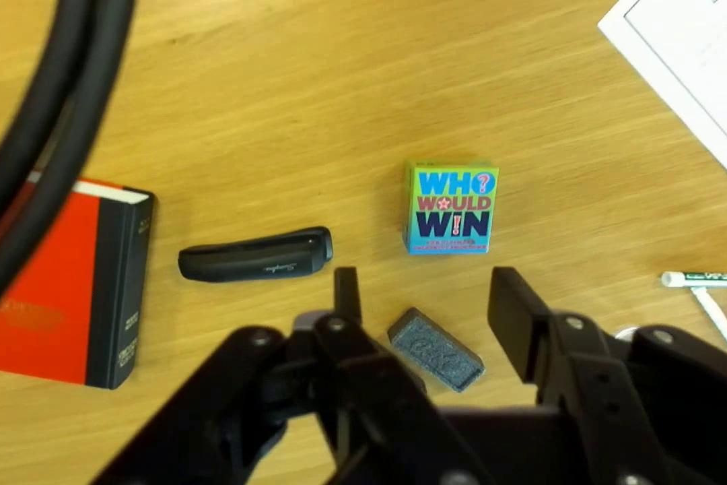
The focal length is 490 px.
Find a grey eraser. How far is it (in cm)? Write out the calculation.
Location: (437, 349)
Endpoints: (422, 368), (449, 334)
Apparent span = √((449 - 422)² + (368 - 334)²) = 43 px
Actual span ≈ 5.6 cm
Distance = focal length × actual span / apparent span = 490 × 5.6 / 43 = 63.8 cm
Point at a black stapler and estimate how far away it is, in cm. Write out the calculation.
Location: (256, 255)
Endpoints: (180, 272), (333, 247)
Apparent span = √((333 - 180)² + (272 - 247)²) = 155 px
Actual span ≈ 17.2 cm
Distance = focal length × actual span / apparent span = 490 × 17.2 / 155 = 54.4 cm
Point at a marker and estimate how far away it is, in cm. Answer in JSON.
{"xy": [705, 279], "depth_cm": 60.6}
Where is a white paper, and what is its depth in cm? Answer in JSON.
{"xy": [699, 74], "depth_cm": 52.6}
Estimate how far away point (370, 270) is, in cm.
59.8
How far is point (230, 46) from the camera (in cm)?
49.4
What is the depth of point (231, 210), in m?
0.56
